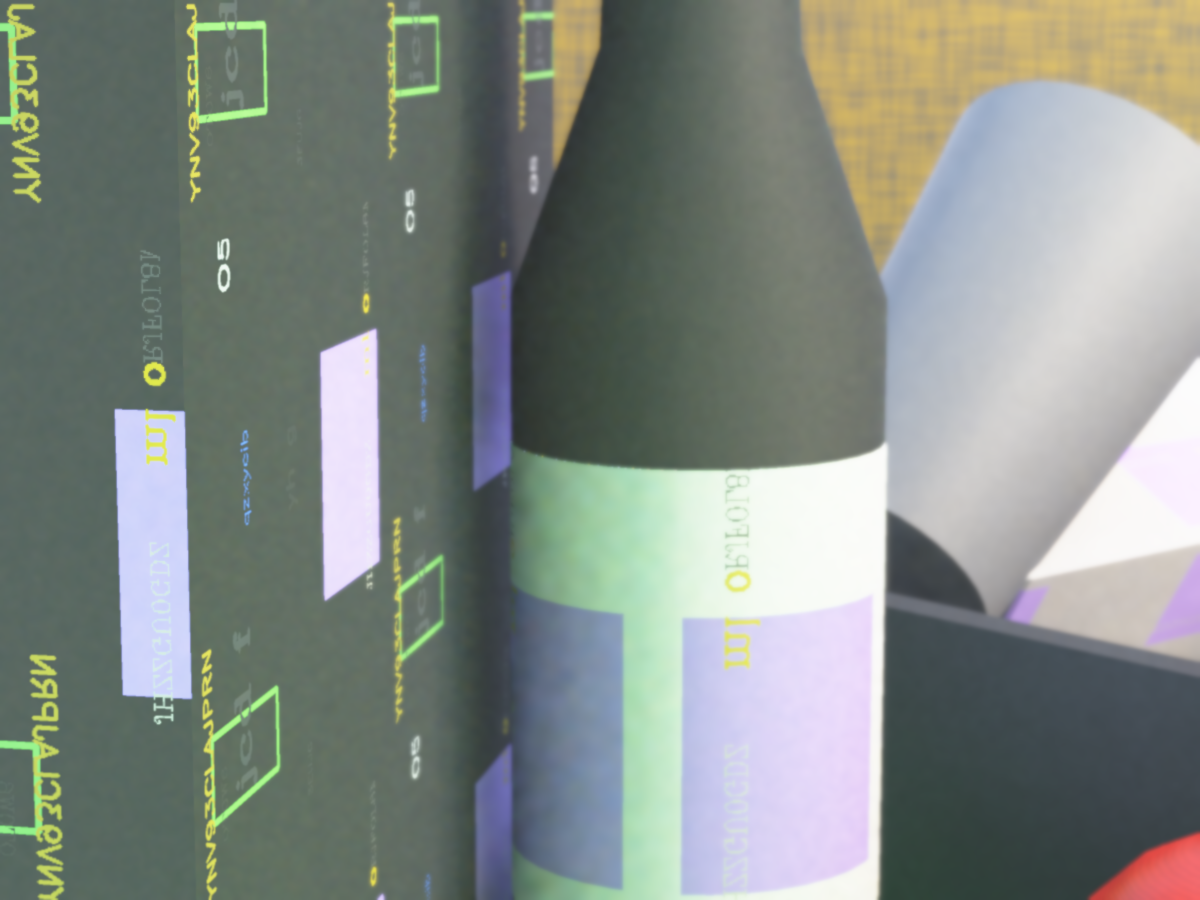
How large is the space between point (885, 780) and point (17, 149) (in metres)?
0.25

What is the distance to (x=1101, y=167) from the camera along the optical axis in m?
0.58

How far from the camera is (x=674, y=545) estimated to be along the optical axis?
0.41 metres

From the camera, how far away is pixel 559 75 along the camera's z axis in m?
0.97

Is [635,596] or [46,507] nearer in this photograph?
[46,507]

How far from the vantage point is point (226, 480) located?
317 millimetres

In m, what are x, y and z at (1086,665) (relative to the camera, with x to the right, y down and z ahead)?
(0.083, 0.037, 0.463)

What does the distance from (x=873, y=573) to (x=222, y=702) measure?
0.14 m

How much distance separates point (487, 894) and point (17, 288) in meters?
0.18

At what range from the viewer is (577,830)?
1.384 ft

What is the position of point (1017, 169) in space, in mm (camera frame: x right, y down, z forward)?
(90, -61, 588)

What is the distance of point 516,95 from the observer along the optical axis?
45.7 cm

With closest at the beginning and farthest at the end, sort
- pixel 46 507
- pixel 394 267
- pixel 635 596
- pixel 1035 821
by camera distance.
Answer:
pixel 46 507
pixel 394 267
pixel 635 596
pixel 1035 821

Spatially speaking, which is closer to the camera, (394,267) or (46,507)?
(46,507)

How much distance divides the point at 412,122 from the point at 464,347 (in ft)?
0.15

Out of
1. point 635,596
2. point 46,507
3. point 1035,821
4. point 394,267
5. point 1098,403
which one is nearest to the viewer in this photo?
point 46,507

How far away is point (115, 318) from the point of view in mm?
302

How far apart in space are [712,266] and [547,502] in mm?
46

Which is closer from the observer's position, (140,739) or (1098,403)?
(140,739)

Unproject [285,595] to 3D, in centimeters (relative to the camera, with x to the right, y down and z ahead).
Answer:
(-4.0, 1.8, 34.1)

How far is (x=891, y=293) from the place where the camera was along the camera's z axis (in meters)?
0.59

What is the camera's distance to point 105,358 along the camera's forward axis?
11.93 inches

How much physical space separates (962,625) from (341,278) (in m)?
0.17
